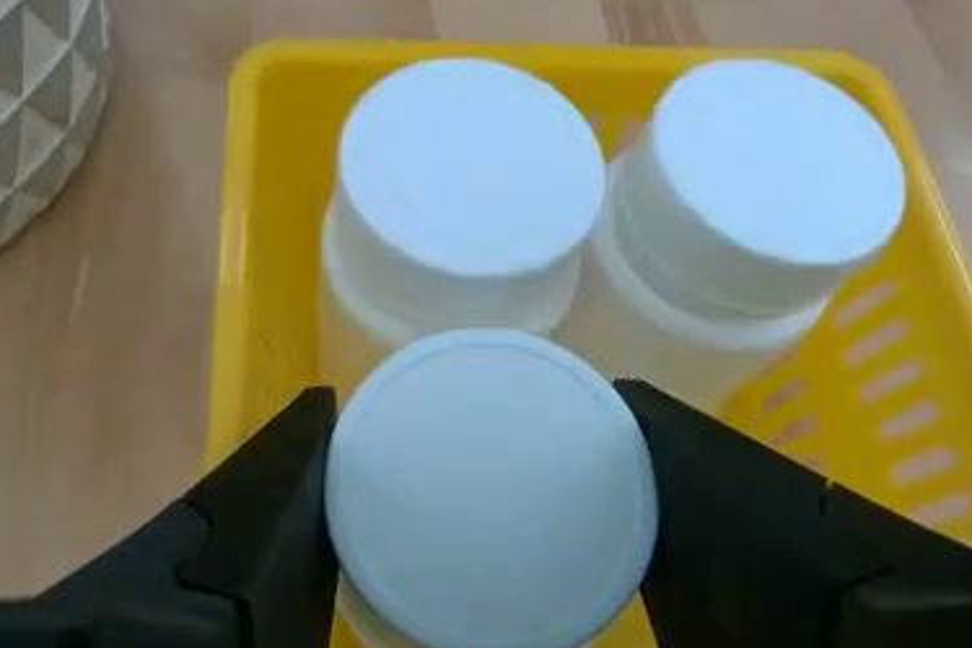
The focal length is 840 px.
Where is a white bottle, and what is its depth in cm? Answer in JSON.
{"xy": [755, 180], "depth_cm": 11.1}
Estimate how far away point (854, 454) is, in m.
0.133
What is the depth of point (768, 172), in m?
0.112
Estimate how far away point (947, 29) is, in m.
0.238
